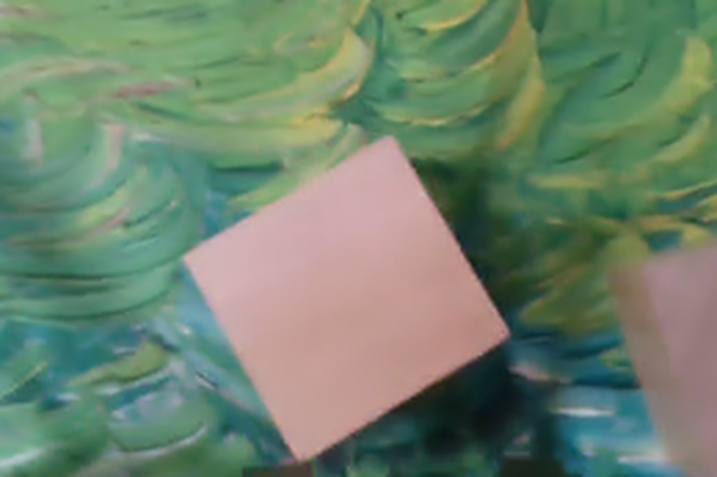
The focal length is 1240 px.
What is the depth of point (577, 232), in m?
0.362
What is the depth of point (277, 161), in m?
0.366
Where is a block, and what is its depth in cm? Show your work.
Pixel: (340, 285)
Edge pixels: (241, 360), (450, 237)
Size in the image = sqrt((450 - 241)**2 + (360 - 237)**2) = 243 px
Actual size ~ 5.9 cm
Distance from the camera = focal length * actual size / size in the image = 1240 * 5.9 / 243 = 30.1 cm
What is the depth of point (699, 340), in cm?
30.3
